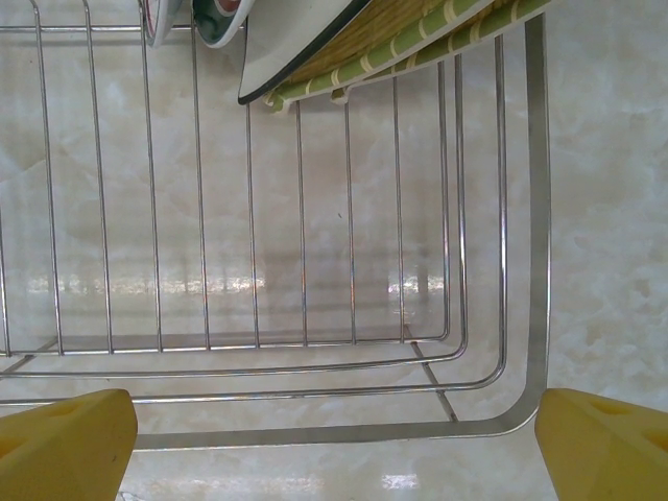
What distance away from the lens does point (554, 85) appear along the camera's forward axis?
0.28m

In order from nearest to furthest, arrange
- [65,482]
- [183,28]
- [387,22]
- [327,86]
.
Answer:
[65,482], [387,22], [327,86], [183,28]

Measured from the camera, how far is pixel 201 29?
0.23 m

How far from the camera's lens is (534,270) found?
6.89 inches

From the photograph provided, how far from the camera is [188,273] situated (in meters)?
0.27

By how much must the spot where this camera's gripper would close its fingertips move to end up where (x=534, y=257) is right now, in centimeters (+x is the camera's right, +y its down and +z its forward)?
(8.5, -3.4, 8.2)

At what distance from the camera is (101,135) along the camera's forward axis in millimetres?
268

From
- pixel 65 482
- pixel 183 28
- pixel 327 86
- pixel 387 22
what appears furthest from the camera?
pixel 183 28

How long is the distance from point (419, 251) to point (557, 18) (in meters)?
0.18

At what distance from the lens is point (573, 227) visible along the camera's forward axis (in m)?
0.28

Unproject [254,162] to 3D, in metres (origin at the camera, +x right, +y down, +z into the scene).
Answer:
(-0.053, -0.061, 0.272)

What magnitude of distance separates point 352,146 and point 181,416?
21.6 cm

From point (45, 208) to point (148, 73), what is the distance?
112 millimetres

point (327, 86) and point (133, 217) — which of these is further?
point (133, 217)

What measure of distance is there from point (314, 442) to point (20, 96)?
28.4 centimetres

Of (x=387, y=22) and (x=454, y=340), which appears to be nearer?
(x=387, y=22)

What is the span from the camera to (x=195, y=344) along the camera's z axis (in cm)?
27.5

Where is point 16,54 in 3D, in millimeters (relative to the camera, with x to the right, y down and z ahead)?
(-206, -130, 264)

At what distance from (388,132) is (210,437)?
0.21 meters

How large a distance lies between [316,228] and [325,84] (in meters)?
0.10

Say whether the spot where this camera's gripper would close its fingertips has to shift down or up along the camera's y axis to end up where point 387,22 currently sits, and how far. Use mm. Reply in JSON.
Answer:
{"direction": "up", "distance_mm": 132}

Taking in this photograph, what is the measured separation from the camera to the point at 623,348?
0.28 m

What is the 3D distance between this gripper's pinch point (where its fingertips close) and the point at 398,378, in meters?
0.20

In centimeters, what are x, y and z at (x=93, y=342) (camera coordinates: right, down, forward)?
(-16.2, 5.9, 27.3)

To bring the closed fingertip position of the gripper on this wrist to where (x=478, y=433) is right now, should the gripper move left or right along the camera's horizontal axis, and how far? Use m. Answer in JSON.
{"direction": "right", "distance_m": 0.060}

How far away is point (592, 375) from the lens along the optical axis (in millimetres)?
284

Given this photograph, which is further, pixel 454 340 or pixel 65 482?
pixel 454 340
